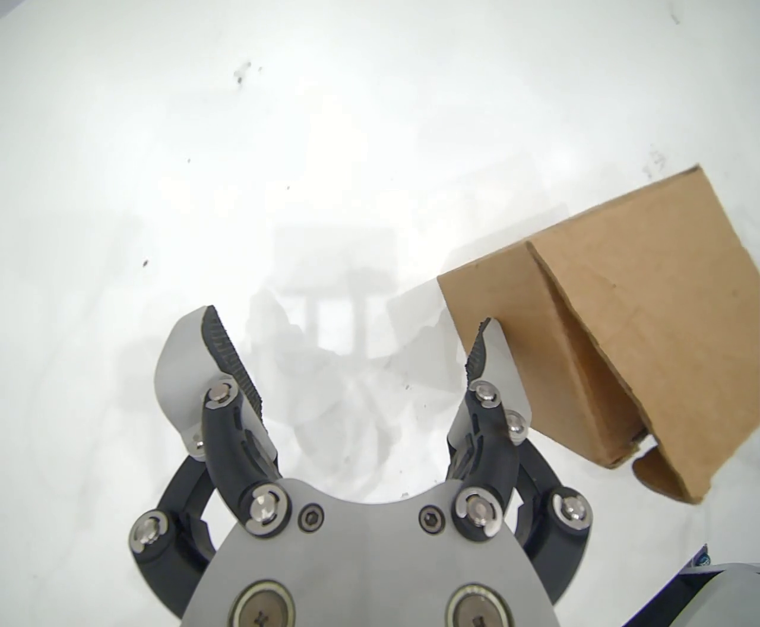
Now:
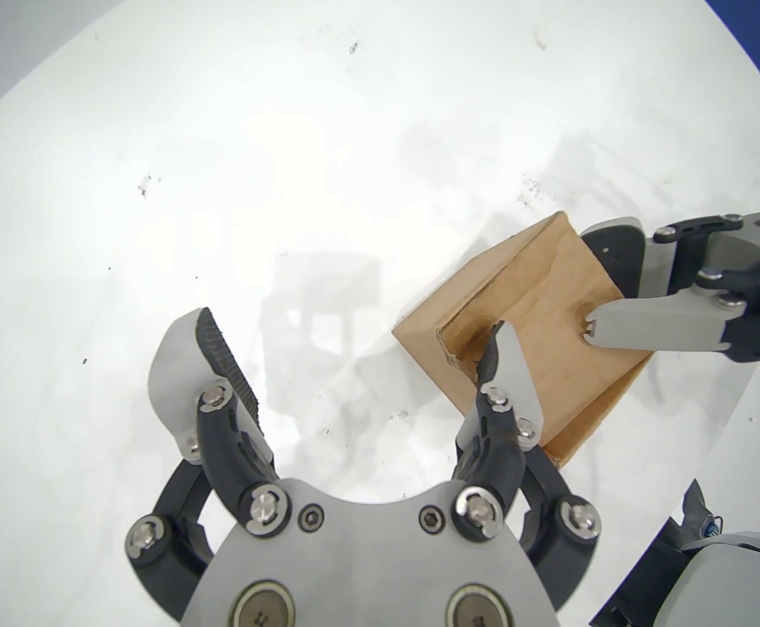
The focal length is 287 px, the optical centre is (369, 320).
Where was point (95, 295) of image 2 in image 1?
[169, 188]
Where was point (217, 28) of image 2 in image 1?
out of view
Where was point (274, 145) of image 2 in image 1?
[395, 53]
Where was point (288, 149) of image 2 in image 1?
[411, 61]
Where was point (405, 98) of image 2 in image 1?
[542, 34]
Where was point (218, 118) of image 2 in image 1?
[336, 12]
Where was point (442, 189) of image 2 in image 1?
[570, 140]
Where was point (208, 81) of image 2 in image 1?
out of view
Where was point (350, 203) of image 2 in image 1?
[471, 135]
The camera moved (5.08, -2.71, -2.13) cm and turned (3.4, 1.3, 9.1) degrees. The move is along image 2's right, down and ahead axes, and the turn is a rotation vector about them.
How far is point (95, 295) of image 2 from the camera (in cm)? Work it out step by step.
Same point in image 1: (169, 188)
Lens distortion: too large to triangulate
Estimated depth: about 16.5 cm
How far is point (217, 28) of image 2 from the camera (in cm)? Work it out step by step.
Same point in image 1: out of view, so can't triangulate
Estimated depth: about 18.3 cm
